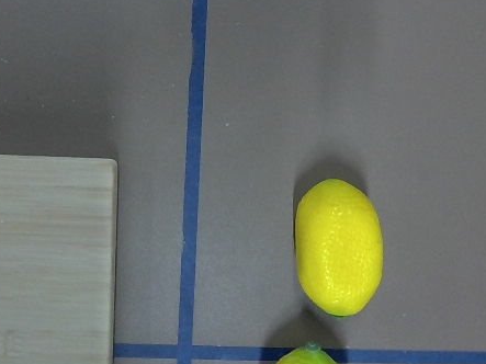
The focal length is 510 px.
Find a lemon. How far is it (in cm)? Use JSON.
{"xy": [337, 226], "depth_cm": 30.9}
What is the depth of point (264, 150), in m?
0.344
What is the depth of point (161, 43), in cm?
33.9
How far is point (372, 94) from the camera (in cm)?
34.3
